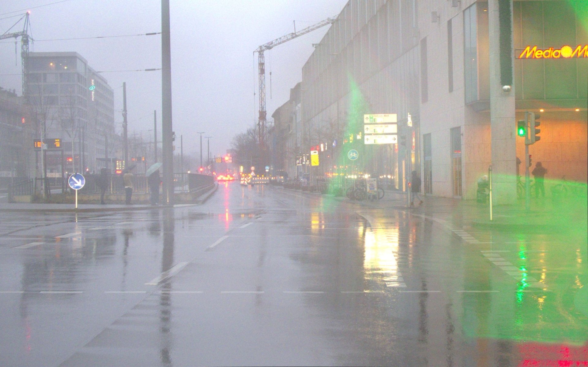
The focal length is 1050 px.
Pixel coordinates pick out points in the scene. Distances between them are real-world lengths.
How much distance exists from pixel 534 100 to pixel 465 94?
15.5ft

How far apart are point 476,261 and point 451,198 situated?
20.4ft

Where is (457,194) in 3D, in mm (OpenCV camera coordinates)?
(8576, 770, 54435)

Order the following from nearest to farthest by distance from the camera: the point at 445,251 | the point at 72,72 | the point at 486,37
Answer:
the point at 72,72 → the point at 486,37 → the point at 445,251

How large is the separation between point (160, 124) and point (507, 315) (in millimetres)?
16902

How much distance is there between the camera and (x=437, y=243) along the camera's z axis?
184ft

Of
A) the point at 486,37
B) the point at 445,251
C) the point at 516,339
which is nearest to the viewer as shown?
the point at 516,339

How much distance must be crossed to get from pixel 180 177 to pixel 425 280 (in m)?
16.9

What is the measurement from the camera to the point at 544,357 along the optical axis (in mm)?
8521

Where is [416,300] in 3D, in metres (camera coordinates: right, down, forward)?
(6.64, 6.37, 55.81)

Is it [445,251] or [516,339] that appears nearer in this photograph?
[516,339]

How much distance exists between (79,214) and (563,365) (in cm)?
3229

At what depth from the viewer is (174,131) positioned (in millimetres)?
45129

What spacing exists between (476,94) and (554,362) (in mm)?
42999

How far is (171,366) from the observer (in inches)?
311

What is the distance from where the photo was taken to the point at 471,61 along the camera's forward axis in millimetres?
50677

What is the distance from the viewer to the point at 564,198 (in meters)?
44.8

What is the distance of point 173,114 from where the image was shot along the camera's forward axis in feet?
148

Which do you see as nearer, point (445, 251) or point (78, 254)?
point (78, 254)

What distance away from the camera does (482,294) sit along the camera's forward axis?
166 ft

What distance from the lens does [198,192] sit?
52.2 m

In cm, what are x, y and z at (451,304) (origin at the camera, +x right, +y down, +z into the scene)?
(845, 655, 5559)

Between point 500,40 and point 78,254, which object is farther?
point 500,40
